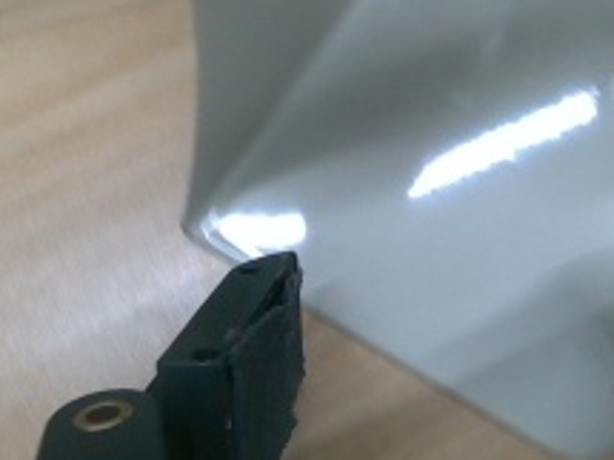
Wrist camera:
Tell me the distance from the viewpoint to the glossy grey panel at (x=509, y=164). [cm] I'd say 10.2 centimeters.
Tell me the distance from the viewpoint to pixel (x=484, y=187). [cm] I'd say 10.3 centimeters.
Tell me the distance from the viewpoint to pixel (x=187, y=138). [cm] I'd say 12.4 centimeters.
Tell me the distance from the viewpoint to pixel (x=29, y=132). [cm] I'd say 12.9 centimeters.
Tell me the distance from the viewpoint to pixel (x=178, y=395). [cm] I'd say 6.7 centimeters.
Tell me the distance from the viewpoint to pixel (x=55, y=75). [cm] I'd say 13.2 centimeters.
